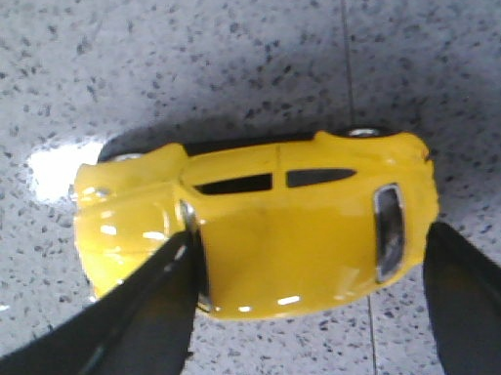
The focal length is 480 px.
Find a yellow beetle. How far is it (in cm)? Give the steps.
Pixel: (307, 225)
Edge pixels: (77, 243), (437, 212)
Size in the image = √((437 - 77)² + (243 - 212)²) = 361 px
Actual size ≈ 9.0 cm
Depth = focal length · actual size / size in the image = 480 · 9.0 / 361 = 12.0 cm
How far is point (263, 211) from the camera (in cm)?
11.0
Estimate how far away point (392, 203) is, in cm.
11.4
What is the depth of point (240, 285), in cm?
11.0
